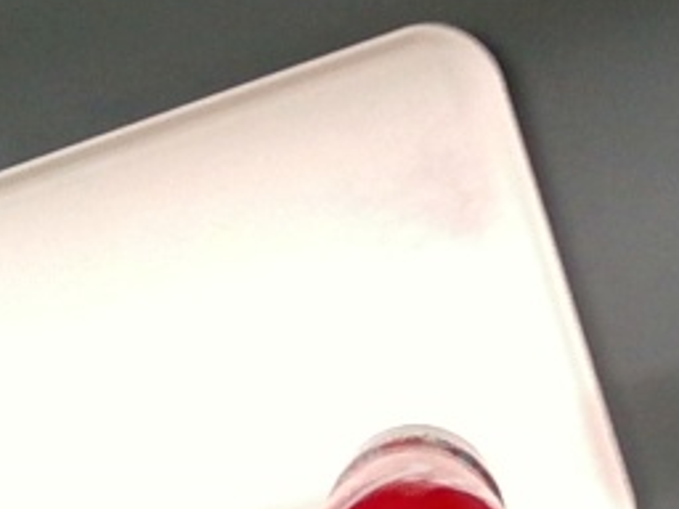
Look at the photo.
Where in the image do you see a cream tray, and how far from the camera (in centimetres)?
(104, 417), 48.9 centimeters
